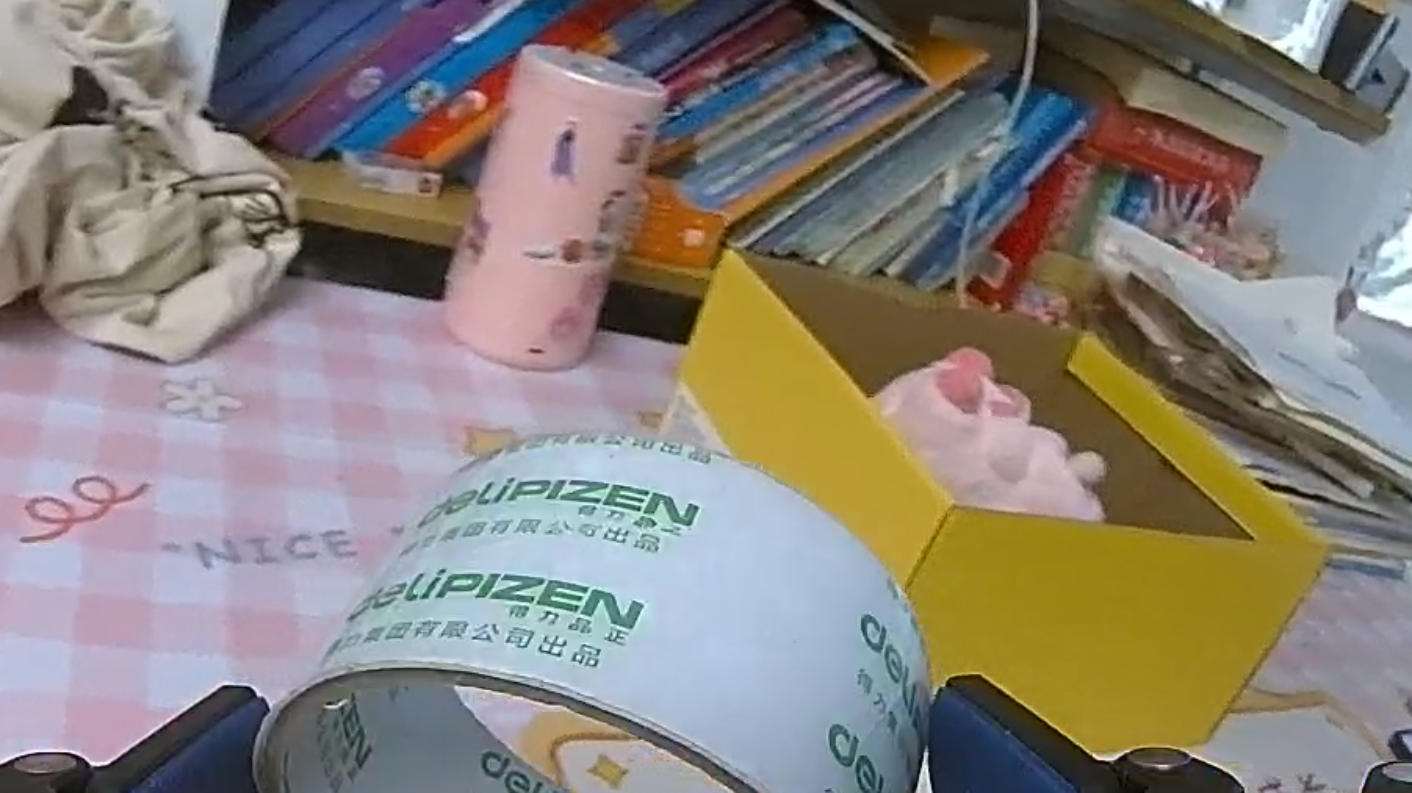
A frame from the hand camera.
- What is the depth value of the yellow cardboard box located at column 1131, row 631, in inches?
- Roughly 16.9 in.
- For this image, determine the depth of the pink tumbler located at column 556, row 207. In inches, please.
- Estimated at 23.3 in.
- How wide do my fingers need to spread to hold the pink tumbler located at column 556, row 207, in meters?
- 0.084 m
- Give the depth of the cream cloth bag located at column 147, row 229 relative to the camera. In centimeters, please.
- Close to 51.1 cm.
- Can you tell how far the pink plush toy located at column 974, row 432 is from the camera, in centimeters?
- Maybe 43.1 cm.
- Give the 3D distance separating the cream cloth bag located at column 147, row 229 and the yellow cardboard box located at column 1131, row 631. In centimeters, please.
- I get 46.5 cm.
